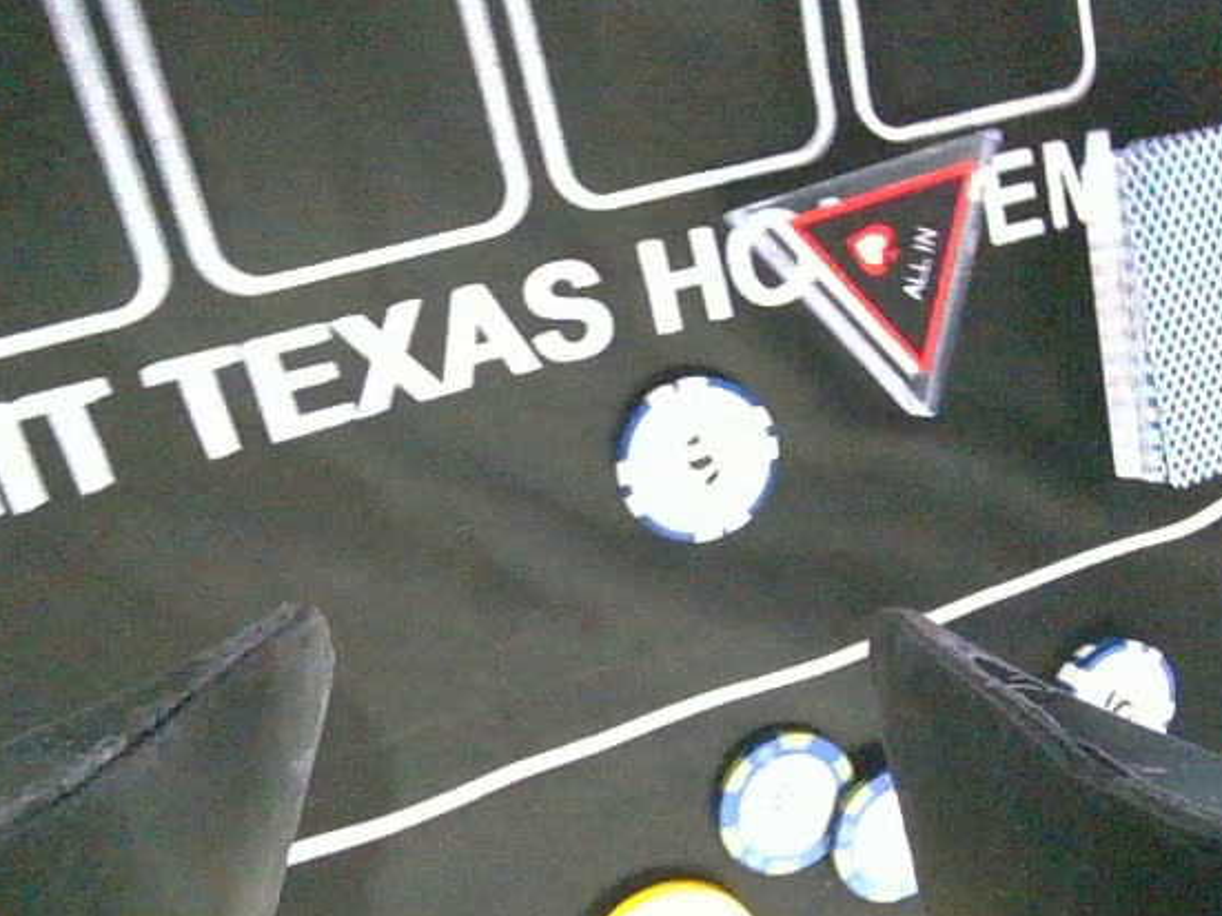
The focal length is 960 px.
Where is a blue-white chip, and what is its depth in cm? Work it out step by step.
Location: (699, 451)
Edges: (697, 375), (697, 542)
Apparent span = 542 − 375 = 167 px
Real span ≈ 4.1 cm
Distance = focal length × real span / apparent span = 960 × 4.1 / 167 = 23.6 cm
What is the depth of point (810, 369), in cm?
24.0
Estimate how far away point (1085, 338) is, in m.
0.262
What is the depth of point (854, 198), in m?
0.225
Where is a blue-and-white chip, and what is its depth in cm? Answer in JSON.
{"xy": [877, 872], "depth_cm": 26.4}
